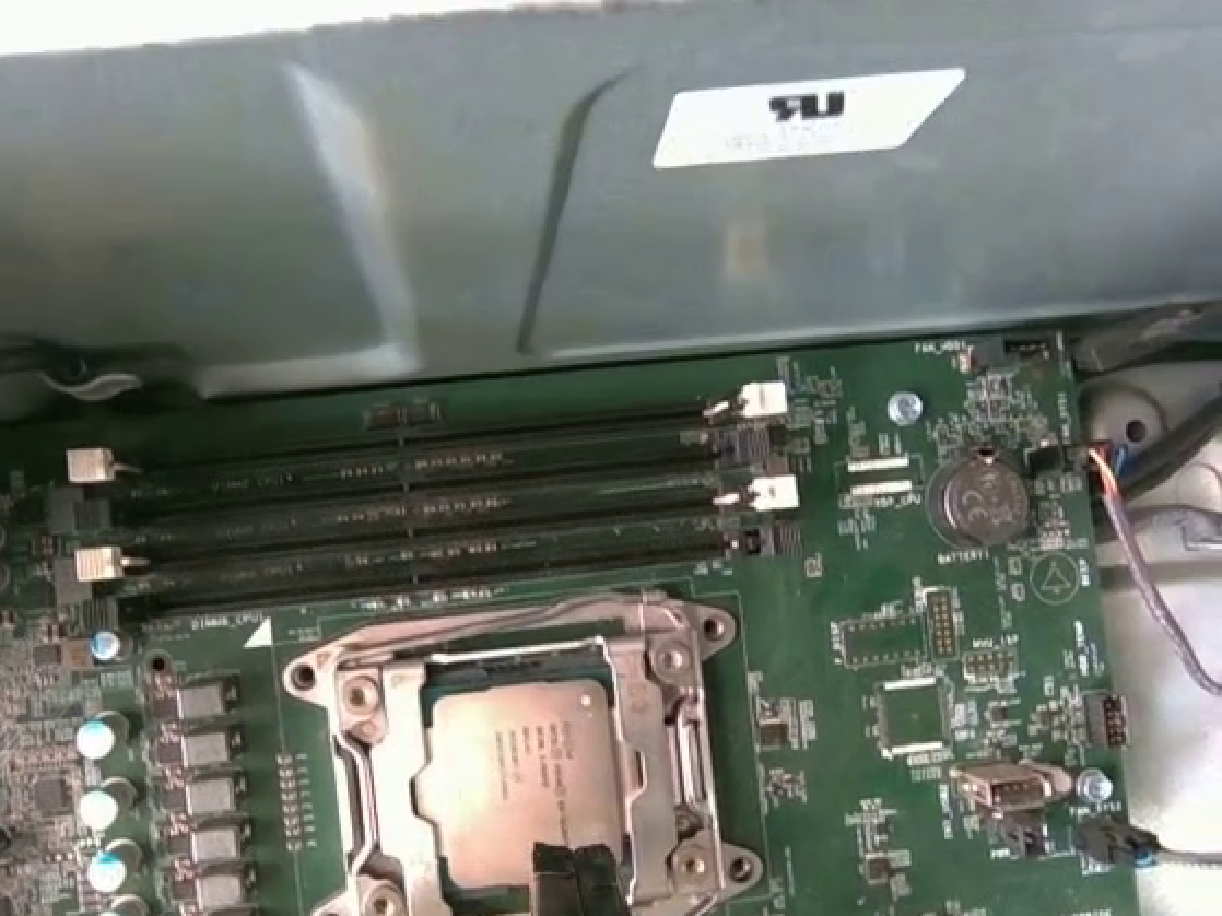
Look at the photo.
**Reading the photo row by row from the top, which of the coin battery at <976, 499> or the thin metal lever would you reach first?
A) the thin metal lever
B) the coin battery**
B) the coin battery

**If you number the objects in this photo along a horizontal line so that the thin metal lever gets a larger number than the coin battery at <976, 499>, do you start counting from the left or right?
A) right
B) left**
A) right

**If the image were flipped left-to-right, on which side of the coin battery at <976, 499> would the thin metal lever be, left or right?
A) left
B) right**
B) right

